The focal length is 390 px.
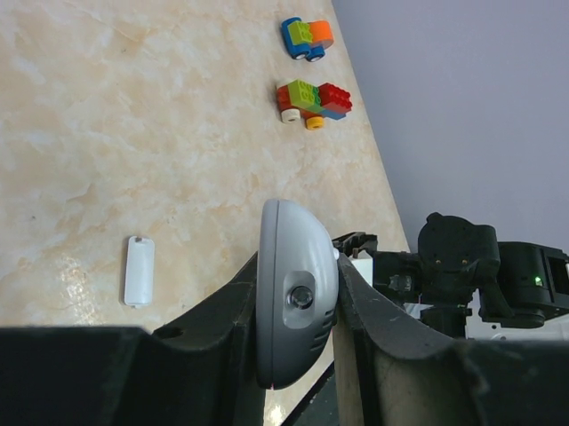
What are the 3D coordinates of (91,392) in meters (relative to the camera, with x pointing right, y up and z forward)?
(-0.016, -0.015, 0.031)

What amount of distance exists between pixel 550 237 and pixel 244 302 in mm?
851

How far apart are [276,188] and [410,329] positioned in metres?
0.456

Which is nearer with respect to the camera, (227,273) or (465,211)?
(227,273)

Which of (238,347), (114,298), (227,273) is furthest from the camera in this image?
(227,273)

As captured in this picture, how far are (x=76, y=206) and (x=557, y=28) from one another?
0.805 m

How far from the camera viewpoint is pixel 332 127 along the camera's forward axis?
2.281 ft

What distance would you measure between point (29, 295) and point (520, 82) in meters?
0.824

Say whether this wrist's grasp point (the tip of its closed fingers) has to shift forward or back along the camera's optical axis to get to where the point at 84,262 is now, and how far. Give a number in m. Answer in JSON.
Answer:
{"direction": "forward", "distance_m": 0.166}

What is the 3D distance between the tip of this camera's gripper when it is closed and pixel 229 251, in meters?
0.298

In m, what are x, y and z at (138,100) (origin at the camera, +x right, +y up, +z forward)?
(-0.145, 0.112, 0.386)

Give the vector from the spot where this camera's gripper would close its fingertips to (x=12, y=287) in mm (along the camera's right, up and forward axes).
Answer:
(-196, -33, 124)

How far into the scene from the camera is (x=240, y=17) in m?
0.545

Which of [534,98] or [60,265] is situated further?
[534,98]

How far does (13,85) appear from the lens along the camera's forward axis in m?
0.302

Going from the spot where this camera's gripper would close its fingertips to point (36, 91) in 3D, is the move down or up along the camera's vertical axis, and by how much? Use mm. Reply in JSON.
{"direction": "up", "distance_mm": 117}

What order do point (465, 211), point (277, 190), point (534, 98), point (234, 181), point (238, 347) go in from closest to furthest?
point (238, 347)
point (234, 181)
point (277, 190)
point (534, 98)
point (465, 211)

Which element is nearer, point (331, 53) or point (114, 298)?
point (114, 298)

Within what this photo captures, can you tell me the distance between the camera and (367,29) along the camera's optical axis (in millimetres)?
843

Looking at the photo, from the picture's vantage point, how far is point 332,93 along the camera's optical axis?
1.876 ft

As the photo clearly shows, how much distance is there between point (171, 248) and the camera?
37.9cm

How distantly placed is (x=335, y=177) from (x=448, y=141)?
31.8 cm

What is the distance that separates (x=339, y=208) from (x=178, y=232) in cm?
32.7

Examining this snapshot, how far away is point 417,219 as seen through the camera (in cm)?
89.0

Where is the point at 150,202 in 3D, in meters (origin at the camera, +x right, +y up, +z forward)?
(-0.128, 0.010, 0.372)

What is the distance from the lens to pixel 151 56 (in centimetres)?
41.1

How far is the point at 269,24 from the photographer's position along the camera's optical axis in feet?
1.979
